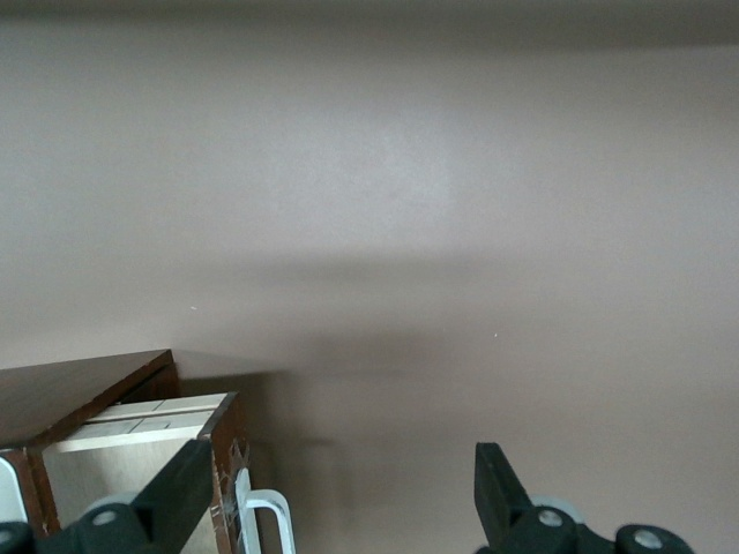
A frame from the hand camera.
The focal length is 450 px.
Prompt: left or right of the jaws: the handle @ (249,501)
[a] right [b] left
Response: b

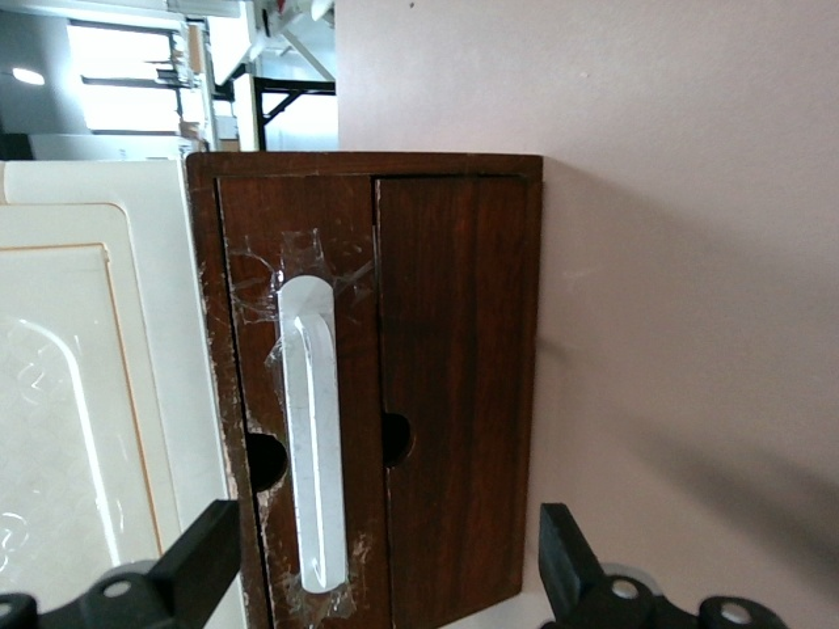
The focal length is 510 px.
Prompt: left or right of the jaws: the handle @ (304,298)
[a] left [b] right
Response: a

